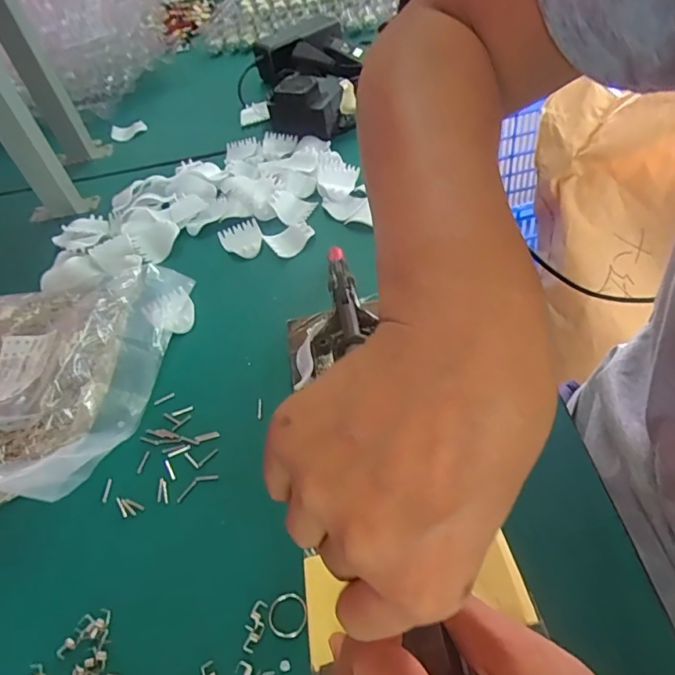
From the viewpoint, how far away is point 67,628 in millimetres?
275

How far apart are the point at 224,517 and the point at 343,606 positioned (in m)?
0.15

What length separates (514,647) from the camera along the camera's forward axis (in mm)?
186

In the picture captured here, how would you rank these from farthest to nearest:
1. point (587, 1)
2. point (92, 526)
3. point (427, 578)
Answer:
point (92, 526) > point (587, 1) > point (427, 578)

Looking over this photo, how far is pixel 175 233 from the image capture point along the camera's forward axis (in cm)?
48.8

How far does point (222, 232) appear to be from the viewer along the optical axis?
0.49 metres

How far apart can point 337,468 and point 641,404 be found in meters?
0.31

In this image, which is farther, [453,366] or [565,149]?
[565,149]

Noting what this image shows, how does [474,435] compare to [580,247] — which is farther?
[580,247]

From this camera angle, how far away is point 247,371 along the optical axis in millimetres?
380

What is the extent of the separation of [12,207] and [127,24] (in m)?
0.34

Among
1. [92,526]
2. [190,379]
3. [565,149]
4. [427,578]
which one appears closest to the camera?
[427,578]

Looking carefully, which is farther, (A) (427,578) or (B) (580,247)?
(B) (580,247)

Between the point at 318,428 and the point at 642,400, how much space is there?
1.036 ft

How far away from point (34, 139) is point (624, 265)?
896 mm

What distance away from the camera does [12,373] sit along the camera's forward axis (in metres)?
0.39

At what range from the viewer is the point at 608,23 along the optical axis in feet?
0.74

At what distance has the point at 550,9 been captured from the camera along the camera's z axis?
236mm

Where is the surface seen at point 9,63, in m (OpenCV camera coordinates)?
(-0.364, -0.304, 0.558)

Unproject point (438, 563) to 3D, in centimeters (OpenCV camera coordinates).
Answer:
(2.8, 6.2, 13.8)

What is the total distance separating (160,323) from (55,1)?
0.55m

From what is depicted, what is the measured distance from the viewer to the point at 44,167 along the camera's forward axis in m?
0.53

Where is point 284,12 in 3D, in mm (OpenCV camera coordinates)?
(-97, -598, 925)
